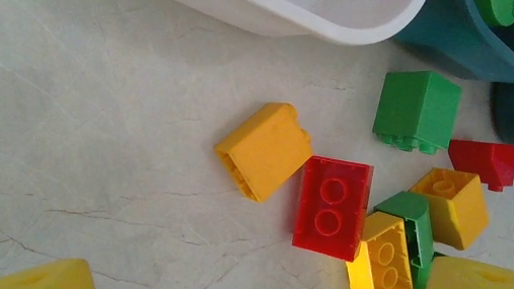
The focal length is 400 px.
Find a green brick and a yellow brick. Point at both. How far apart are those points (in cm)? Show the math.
Green brick: at (417, 110), depth: about 22.0 cm
Yellow brick: at (264, 149), depth: about 18.4 cm
Offset in the image plane: about 8.8 cm
Depth offset = 22.0 - 18.4 = 3.6 cm
Straight-line distance = sqrt(offset in the image plane^2 + depth offset^2) = sqrt(8.8^2 + 3.6^2) = 9.5 cm
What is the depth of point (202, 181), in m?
0.186
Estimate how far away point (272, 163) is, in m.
0.187
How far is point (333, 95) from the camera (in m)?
0.224
